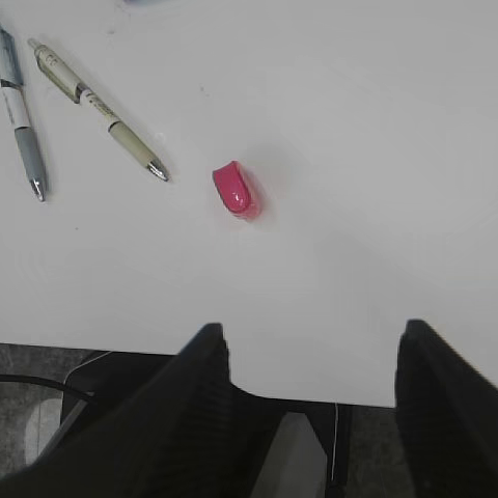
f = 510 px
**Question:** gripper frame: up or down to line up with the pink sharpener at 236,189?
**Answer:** Down.

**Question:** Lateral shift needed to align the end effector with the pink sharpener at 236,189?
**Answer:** Left by 4.4 centimetres.

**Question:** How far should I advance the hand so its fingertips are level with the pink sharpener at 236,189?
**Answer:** 21.4 centimetres.

